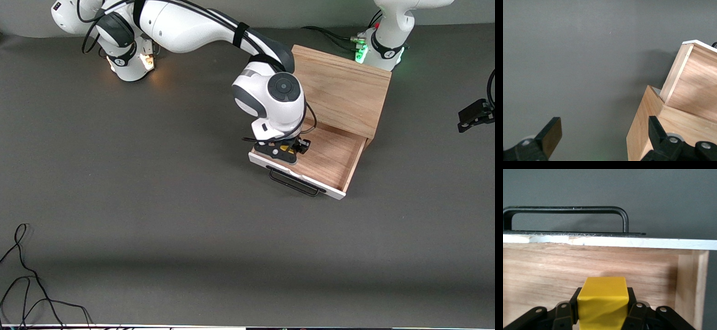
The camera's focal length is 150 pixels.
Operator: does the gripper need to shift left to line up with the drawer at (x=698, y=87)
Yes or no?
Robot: no
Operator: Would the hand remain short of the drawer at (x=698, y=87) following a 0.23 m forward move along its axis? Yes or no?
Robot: yes
